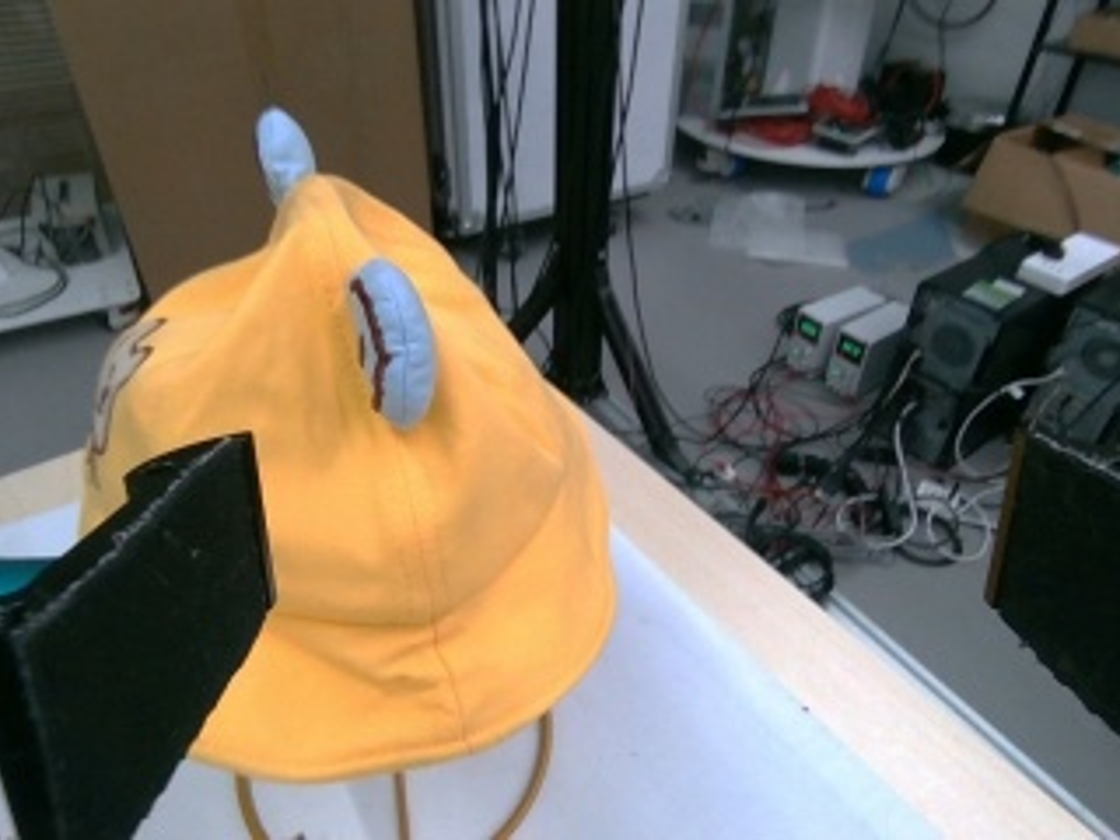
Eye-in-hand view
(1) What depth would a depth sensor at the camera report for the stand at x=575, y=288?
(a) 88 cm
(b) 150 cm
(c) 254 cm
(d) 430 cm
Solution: b
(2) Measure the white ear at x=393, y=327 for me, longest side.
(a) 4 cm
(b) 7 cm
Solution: a
